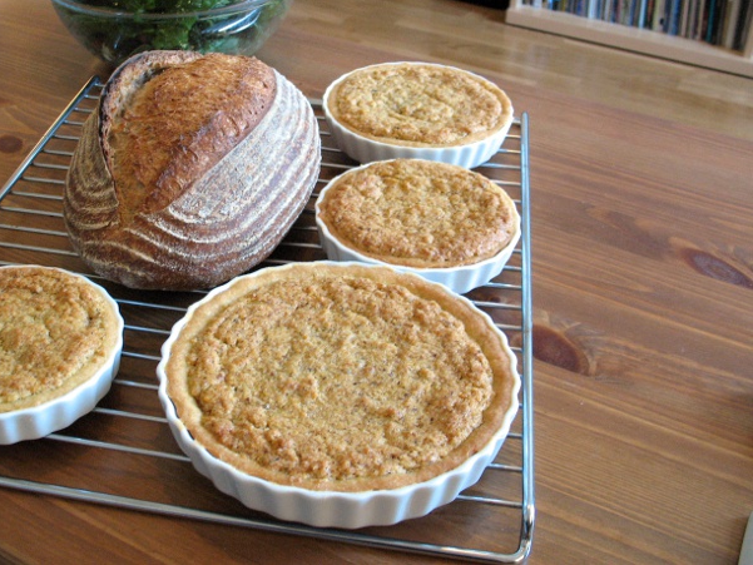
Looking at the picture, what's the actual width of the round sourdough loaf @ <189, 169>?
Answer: Somewhere near 18.2 cm.
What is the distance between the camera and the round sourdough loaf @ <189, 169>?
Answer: The depth is 85.1 cm.
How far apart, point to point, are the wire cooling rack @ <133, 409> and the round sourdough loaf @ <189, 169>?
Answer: Around 16.2 cm.
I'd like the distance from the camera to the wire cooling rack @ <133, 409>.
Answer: It's about 78.9 cm away.
